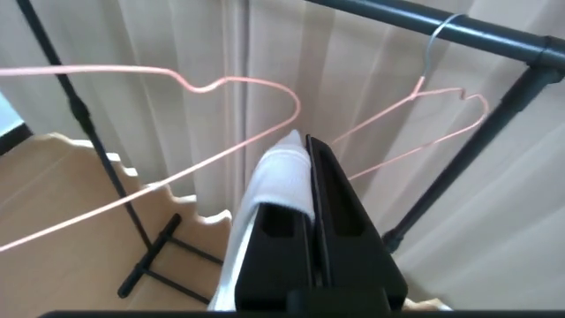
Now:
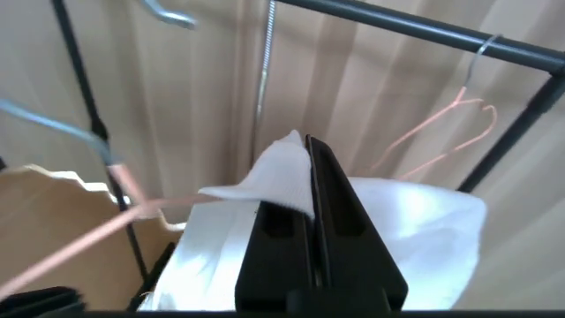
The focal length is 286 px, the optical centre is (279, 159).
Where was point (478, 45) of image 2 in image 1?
[435, 26]
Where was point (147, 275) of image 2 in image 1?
[151, 244]
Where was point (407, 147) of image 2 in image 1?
[399, 133]
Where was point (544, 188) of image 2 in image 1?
[551, 187]
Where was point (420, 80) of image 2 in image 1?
[411, 60]
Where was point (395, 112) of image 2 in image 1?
[385, 95]
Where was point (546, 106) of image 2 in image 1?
[521, 103]
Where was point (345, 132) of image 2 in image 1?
[333, 114]
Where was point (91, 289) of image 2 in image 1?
[97, 252]
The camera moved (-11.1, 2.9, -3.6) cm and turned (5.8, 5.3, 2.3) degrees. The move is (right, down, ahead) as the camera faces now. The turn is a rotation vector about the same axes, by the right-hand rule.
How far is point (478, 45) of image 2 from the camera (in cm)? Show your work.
Match in image 1: (435, 26)
Lens distortion: small
Without the rotation = (435, 26) rotated by (-5.8, -5.3, -2.3) degrees = (392, 59)
Disparity in x = 392 - 478 = -86 px
Pixels from centre = 392 - 279 = 113 px
Depth = (focal length × move right - pixels from centre × move ahead) / disparity = (286 × (-11.1) - 113 × (-3.6)) / (-86) = (-3174.6 - (-406.8)) / (-86) = -2767.8 / (-86) = 32.2 cm
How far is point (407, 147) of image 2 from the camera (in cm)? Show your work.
Match in image 1: (399, 133)
Lens distortion: small
Without the rotation = (399, 133) rotated by (-5.8, -5.3, -2.3) degrees = (368, 158)
Disparity in x = 368 - 407 = -39 px
Pixels from centre = 368 - 279 = 89 px
Depth = (focal length × move right - pixels from centre × move ahead) / disparity = (286 × (-11.1) - 89 × (-3.6)) / (-39) = (-3174.6 - (-320.4)) / (-39) = -2854.2 / (-39) = 73.2 cm
